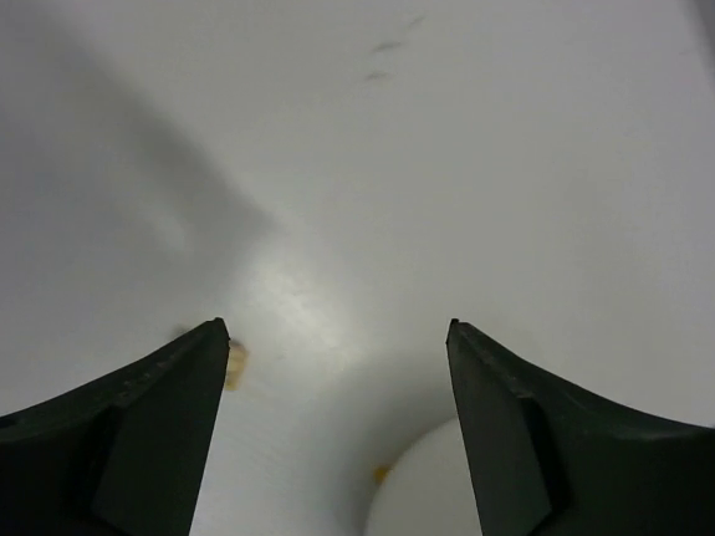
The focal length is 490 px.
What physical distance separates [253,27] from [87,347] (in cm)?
17.0

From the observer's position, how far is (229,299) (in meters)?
0.249

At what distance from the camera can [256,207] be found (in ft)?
0.814

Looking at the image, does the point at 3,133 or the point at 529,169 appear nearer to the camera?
the point at 3,133

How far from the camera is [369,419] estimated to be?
29.7cm

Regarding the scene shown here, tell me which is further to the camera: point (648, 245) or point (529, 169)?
point (648, 245)

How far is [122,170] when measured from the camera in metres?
0.219

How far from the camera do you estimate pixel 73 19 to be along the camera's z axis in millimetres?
203

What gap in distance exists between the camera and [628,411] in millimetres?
79

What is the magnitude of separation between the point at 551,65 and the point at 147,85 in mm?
246

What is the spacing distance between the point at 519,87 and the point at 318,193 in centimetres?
15.1

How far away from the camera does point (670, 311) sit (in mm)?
411

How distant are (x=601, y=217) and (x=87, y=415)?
0.363 m

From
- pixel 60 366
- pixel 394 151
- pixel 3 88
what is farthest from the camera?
pixel 394 151

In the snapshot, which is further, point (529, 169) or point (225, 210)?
point (529, 169)

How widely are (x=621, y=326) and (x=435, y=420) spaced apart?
0.593 feet

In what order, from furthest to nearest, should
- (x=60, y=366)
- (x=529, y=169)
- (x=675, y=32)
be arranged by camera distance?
(x=675, y=32), (x=529, y=169), (x=60, y=366)

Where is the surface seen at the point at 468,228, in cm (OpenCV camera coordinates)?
(7.0, -2.5, 30.7)

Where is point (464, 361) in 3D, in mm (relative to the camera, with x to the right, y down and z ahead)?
(28, 25, 130)

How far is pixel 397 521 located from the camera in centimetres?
25.9

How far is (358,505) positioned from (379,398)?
0.232ft

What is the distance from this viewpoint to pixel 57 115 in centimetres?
20.6

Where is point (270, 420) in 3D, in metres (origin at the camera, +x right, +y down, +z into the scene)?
(-0.048, 0.085, 0.269)
